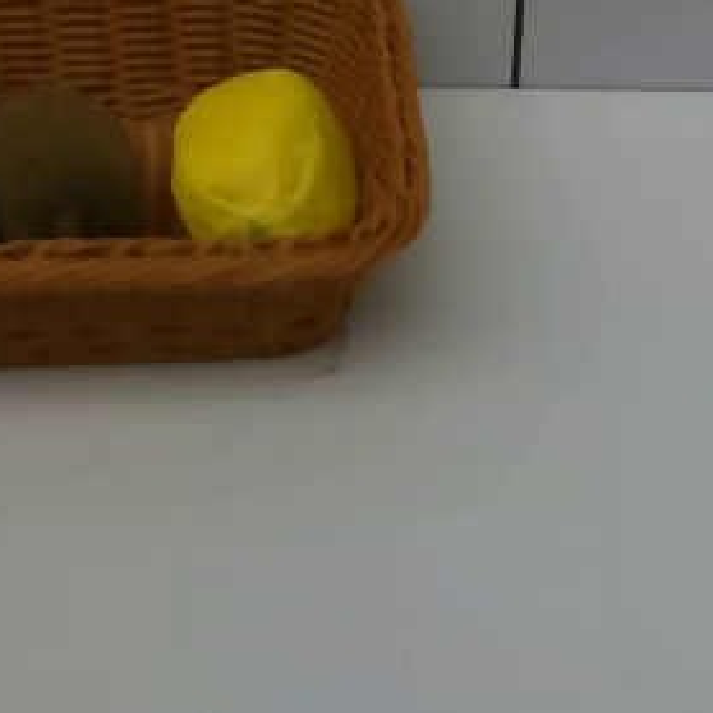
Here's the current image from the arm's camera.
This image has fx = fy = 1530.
**I'd like to know the width of the lemon @ (264, 149). I need it in cm. Tell me briefly.**
5.4 centimetres, roughly.

